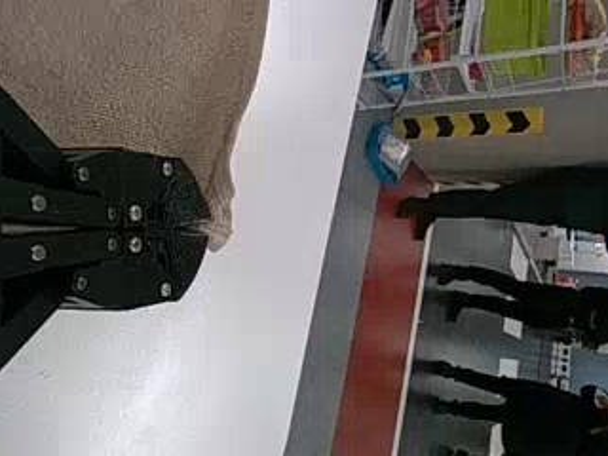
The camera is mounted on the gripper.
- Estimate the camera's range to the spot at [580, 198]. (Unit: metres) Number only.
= 2.066
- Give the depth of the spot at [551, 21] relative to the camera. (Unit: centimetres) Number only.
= 145.2
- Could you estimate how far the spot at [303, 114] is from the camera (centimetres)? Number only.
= 36.4
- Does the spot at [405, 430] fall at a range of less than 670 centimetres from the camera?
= Yes
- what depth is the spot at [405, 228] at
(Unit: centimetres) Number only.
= 263.7
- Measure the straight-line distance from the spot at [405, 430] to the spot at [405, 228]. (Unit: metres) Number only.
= 1.407
